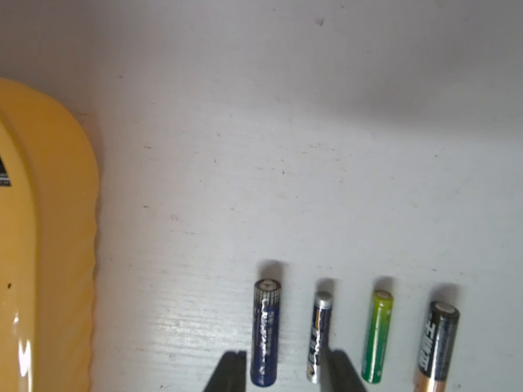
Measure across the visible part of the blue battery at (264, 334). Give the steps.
Real size ≈ 5.0 cm
Edge pixels: (262, 387), (268, 279)
Size in the image = sqrt((268 - 262)^2 + (387 - 279)^2) = 108 px
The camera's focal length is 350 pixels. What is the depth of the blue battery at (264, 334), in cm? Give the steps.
Distance from the camera = focal length * real size / size in the image = 350 * 5.0 / 108 = 16.2 cm
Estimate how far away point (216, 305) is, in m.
0.179
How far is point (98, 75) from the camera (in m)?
0.162
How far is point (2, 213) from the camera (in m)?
0.169
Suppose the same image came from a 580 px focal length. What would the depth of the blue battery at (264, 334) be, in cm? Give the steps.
Distance from the camera = focal length * real size / size in the image = 580 * 5.0 / 108 = 26.9 cm
